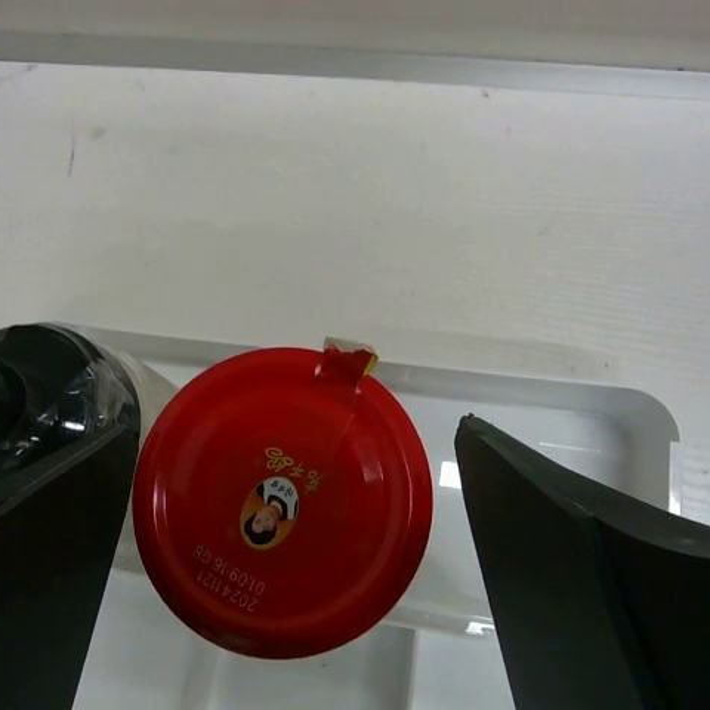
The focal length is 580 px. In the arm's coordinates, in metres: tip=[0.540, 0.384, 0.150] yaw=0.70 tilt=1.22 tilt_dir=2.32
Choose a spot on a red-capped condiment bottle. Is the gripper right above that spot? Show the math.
Red-capped condiment bottle: at (283, 496)
Going straight down, the gripper lands at: (293, 435)
Gap right in the picture ~ 0.002 m
Gap up in the picture ~ -0.018 m
Picture right, in the arm's axes = (cos(yaw), sin(yaw)) = (cos(0.70), sin(0.70)) = (0.765, 0.644)
Picture up, in the arm's axes = (-sin(yaw), cos(yaw)) = (-0.644, 0.765)
Move = gap right * picture right + gap up * picture up = 0.002 * (0.765, 0.644) + (-0.018) * (-0.644, 0.765) = (0.013, -0.012) m
New position = tip + move = (0.540, 0.384) + (0.013, -0.012) = (0.553, 0.372) m
Distance to move = sqrt(0.013**2 + (-0.012)**2) = 0.018 m
Lined up (within 0.02 m)? 0.018 < 0.02, so yes
